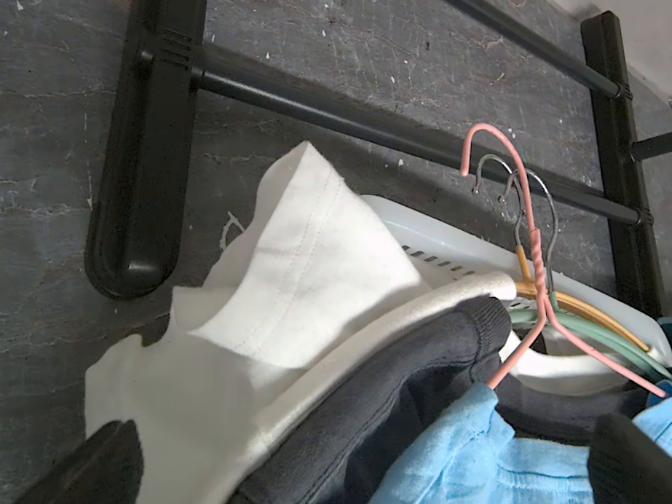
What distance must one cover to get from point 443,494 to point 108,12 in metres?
0.285

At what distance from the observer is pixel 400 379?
195mm

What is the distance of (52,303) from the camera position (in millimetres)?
250

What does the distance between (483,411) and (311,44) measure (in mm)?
269

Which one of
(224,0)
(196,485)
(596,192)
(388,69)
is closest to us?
(196,485)

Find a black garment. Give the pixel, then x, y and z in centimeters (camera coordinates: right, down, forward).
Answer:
(386, 386), at (2.0, 4.5, 19.0)

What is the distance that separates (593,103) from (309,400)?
1.968ft

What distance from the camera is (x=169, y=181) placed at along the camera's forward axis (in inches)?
9.69

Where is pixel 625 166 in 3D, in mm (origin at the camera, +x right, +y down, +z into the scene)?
(359, -100, 575)

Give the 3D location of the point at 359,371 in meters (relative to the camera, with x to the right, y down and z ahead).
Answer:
(0.010, 0.040, 0.188)

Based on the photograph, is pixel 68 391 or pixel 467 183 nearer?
pixel 68 391

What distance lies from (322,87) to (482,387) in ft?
0.769

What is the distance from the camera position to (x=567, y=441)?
0.278 meters

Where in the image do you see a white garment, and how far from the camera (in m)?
[295, 270], 0.190 m

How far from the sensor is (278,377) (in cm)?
18.1

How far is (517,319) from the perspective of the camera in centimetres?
26.4

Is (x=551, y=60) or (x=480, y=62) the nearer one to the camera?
(x=480, y=62)

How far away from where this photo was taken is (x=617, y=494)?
0.274 ft

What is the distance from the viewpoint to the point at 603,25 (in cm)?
60.6

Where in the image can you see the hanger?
(539, 260)
